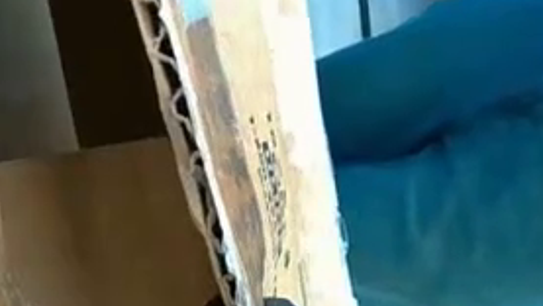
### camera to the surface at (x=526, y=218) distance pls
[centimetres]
70.6 cm.

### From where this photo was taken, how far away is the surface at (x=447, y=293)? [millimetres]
763 mm.

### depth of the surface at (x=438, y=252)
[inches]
29.7 in.

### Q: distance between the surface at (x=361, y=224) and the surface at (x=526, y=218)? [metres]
0.187 m.

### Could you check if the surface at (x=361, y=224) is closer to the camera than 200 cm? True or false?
True.

